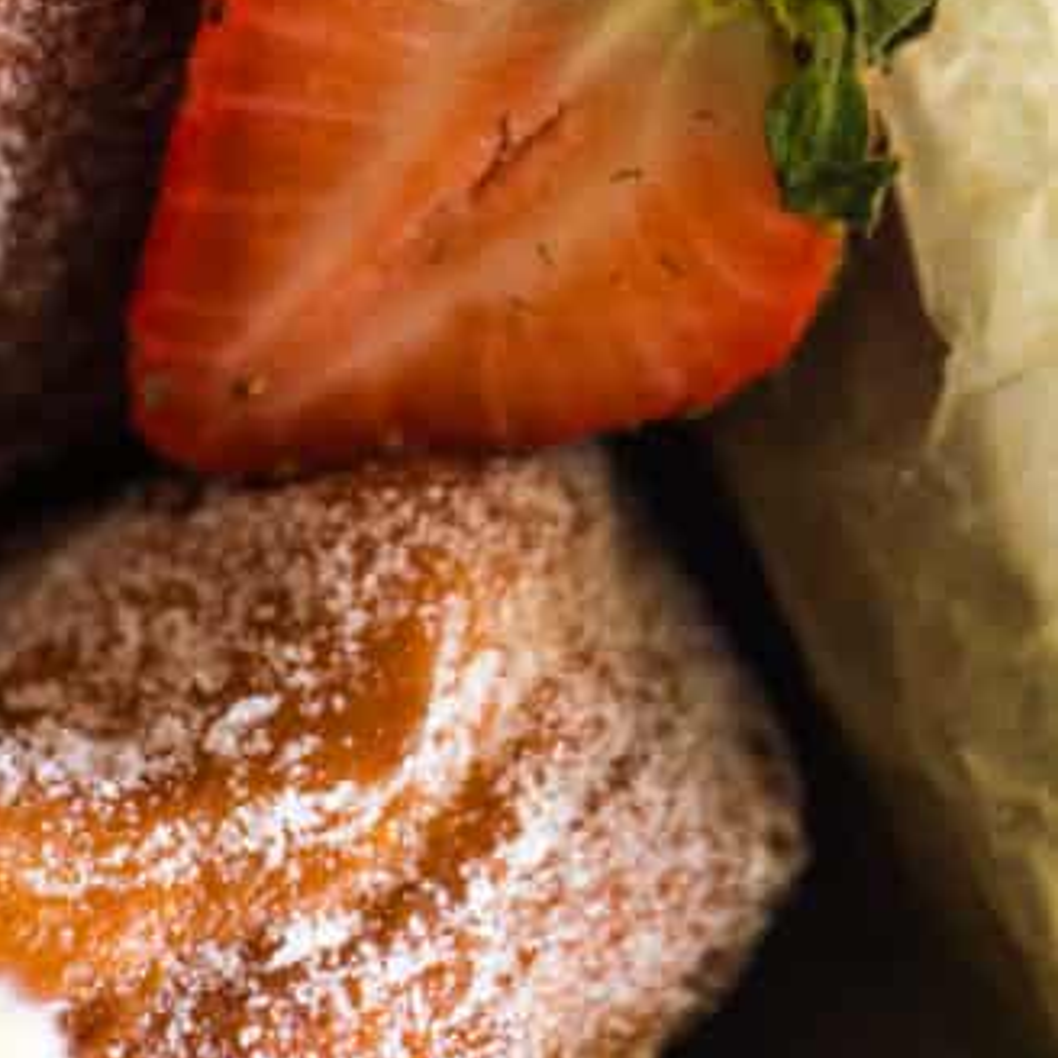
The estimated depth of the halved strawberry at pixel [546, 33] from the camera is 24.6 cm.
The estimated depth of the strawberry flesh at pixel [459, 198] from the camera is 25.1 cm.
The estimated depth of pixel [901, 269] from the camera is 25.5 cm.
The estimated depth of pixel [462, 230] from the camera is 25.2 cm.
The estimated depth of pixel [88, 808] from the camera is 24.6 cm.
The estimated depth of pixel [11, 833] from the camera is 24.5 cm.
